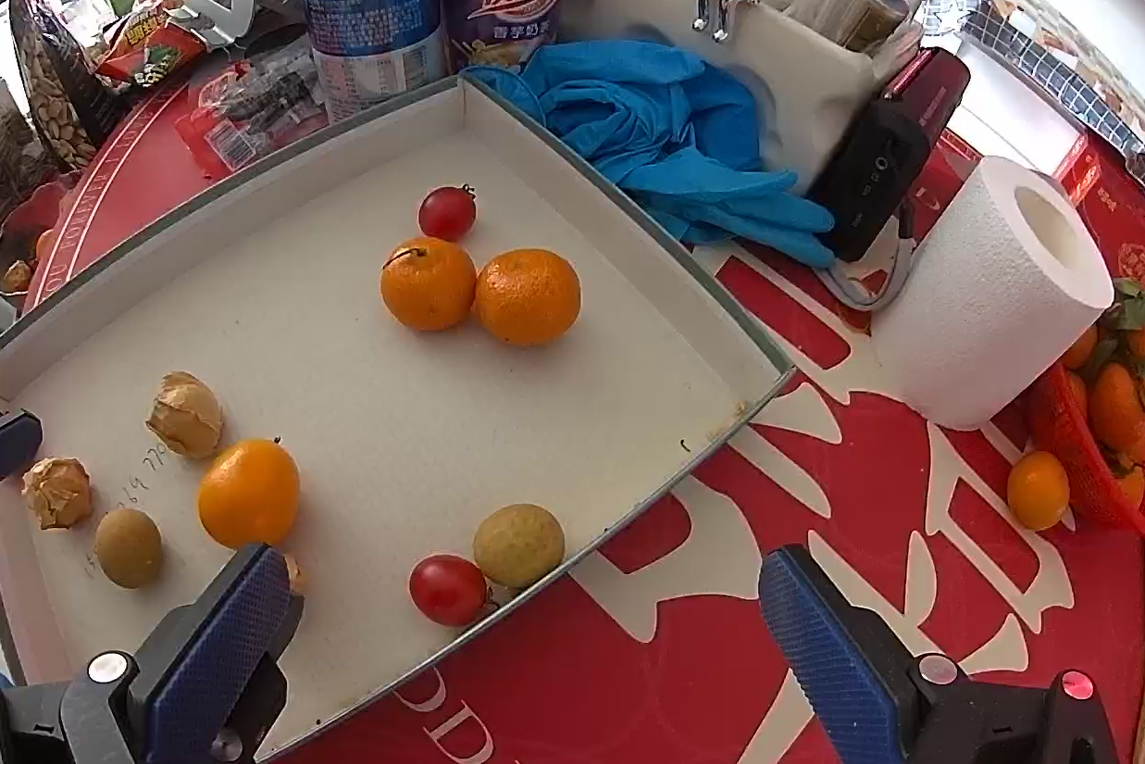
Would cropping away the right half of the photo leave the paper towel roll in it?
no
If motion from the cherry tomato located at (447, 587)'s position to the paper towel roll's position continued one more equal step, would it end up to the left or right of the paper towel roll?
right
Scanning this photo from top to bottom, which do you reach first, the pale round fruit located at (518, 541) or the paper towel roll?
the paper towel roll
Which half of the picture (left or right) would you mask so that the part of the shallow white tray located at (251, 290) disappears?
left
